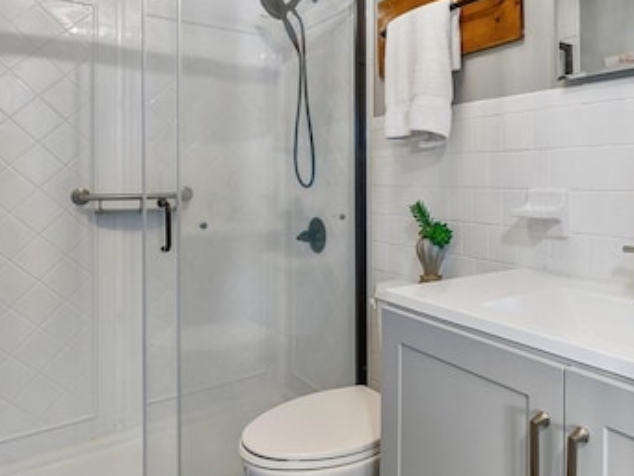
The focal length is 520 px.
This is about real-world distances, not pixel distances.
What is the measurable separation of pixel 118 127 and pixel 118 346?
0.92 m

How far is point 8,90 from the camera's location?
2082 millimetres

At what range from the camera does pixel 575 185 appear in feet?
4.07

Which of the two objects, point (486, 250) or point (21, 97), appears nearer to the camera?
point (486, 250)

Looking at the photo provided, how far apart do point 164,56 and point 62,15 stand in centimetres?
53

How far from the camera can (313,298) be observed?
218cm

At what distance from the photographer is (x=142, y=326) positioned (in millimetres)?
2279

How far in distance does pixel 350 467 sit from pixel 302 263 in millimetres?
936

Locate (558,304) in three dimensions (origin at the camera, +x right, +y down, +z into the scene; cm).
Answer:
(57, 15, 115)

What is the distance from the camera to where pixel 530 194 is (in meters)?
1.36

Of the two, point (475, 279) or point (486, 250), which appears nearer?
point (475, 279)

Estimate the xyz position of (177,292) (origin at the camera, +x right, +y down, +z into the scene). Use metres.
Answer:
(-0.48, 0.19, 1.98)

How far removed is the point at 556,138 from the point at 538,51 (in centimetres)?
26

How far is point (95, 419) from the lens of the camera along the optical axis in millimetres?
2355

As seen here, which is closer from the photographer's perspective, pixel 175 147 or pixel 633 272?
pixel 633 272

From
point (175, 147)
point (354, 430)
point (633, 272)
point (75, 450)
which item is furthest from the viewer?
point (75, 450)

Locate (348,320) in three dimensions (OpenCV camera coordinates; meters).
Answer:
(0.14, 0.33, 2.15)

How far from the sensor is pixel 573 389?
0.77 meters

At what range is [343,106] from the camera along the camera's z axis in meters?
2.05

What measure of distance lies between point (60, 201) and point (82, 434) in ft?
3.10

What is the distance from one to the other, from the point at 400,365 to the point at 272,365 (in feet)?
3.64

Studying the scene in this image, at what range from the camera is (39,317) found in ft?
7.32

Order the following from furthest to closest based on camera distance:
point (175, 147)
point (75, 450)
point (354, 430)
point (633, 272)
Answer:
point (75, 450)
point (175, 147)
point (354, 430)
point (633, 272)
